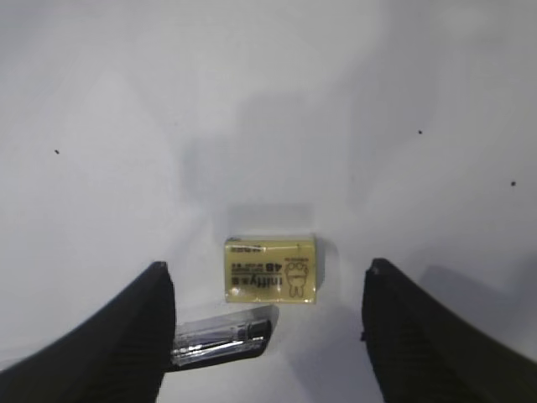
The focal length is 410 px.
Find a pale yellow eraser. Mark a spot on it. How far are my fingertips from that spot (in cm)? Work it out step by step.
Where the fingertips would meet: at (266, 271), depth ≈ 12.1 cm
Pale yellow eraser: at (267, 269), depth ≈ 14.1 cm
Forward = object depth - fingertip depth = 14.1 - 12.1 = 2.0 cm
Right of the fingertips ≈ 0.0 cm
Down from the fingertips ≈ 0.3 cm
Total distance = sqrt(forward^2 + right^2 + down^2) = sqrt(2.0^2 + 0.0^2 + 0.3^2) = 2.0 cm
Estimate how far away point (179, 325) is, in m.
0.159
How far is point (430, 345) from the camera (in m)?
0.074
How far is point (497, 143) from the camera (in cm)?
14.1
